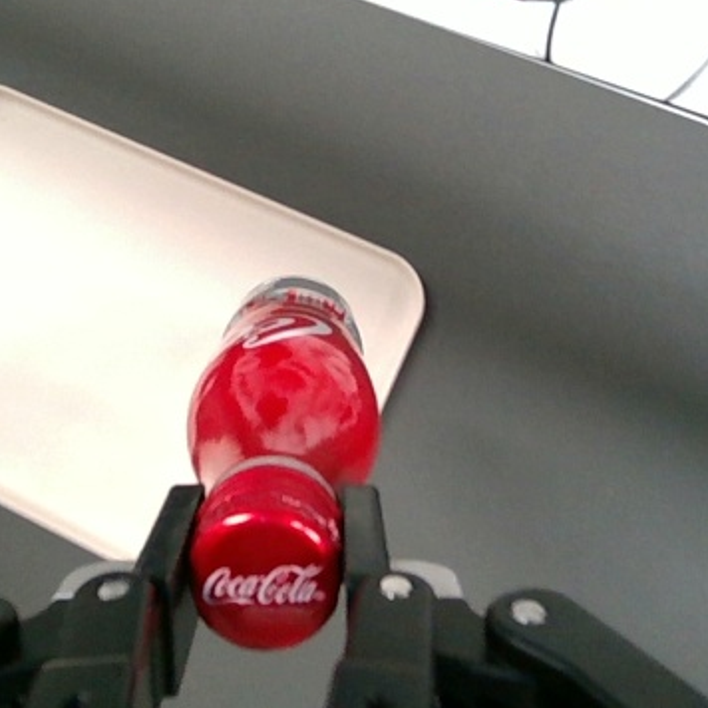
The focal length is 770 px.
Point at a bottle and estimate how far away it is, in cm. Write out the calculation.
Pixel: (283, 414)
Edges: (193, 462), (372, 462)
Apparent size = 372 - 193 = 179 px
Physical size ≈ 4.1 cm
Depth = focal length · physical size / apparent size = 770 · 4.1 / 179 = 17.6 cm
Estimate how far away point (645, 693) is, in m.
0.08
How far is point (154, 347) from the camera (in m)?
0.54
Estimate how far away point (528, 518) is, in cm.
51.1
